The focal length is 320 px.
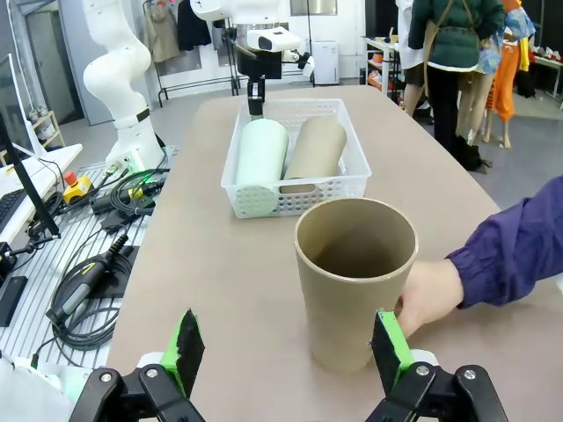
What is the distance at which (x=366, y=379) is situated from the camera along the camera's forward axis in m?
0.283

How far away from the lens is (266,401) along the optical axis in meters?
0.275

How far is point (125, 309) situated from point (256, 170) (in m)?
0.265

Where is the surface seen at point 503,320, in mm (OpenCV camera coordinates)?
(264, 117, 305)

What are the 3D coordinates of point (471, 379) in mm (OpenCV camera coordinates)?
(61, 51, 82)

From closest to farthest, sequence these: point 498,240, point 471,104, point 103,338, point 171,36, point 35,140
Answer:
point 498,240 < point 103,338 < point 35,140 < point 471,104 < point 171,36

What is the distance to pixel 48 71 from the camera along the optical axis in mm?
3475

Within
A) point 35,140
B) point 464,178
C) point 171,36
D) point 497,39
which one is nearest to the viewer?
point 464,178

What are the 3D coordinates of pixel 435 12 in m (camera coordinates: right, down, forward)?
(0.863, -1.192, 1.374)

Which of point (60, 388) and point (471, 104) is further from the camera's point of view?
point (471, 104)

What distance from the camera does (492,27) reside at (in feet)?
4.471

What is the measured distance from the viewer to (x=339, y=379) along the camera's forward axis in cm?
28.7

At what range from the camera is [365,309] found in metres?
0.207

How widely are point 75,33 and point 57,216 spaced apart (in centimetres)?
338.7

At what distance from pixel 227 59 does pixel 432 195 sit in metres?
3.872

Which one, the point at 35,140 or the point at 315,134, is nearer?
the point at 315,134

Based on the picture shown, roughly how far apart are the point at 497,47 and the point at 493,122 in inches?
56.70

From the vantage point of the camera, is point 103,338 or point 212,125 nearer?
point 103,338

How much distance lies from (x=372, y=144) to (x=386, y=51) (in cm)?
241.5

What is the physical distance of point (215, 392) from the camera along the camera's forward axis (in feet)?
0.932

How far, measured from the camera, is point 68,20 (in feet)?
8.373

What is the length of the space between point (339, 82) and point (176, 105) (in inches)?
83.74

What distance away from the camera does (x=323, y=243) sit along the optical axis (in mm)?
265
